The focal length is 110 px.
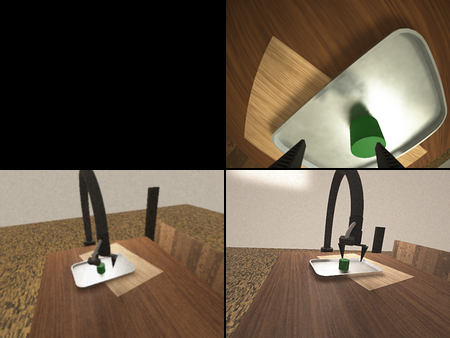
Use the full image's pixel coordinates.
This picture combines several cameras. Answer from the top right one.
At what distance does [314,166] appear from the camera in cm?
20.8

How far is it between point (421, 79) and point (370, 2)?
0.128 metres

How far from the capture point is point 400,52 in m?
0.124

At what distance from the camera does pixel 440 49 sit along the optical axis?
0.118 meters

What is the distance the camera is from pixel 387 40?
106 mm

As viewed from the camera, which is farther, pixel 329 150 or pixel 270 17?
pixel 329 150

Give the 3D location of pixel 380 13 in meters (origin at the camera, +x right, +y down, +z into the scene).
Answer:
(0.052, -0.088, 0.113)

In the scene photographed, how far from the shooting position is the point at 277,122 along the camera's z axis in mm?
175

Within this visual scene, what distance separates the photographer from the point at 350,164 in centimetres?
20.1

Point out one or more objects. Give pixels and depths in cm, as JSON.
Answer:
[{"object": "cylinder", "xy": [365, 136], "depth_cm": 11.6}, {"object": "tray", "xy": [376, 92], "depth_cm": 14.3}]

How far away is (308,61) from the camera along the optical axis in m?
0.138

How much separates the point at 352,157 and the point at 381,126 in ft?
0.314

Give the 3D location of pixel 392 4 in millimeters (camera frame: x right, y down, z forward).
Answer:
(68, -104, 107)

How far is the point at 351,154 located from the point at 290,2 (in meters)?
0.274

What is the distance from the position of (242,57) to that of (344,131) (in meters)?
0.217

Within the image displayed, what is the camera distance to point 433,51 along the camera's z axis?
0.120m

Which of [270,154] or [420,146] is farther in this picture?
[270,154]

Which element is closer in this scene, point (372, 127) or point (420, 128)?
point (372, 127)
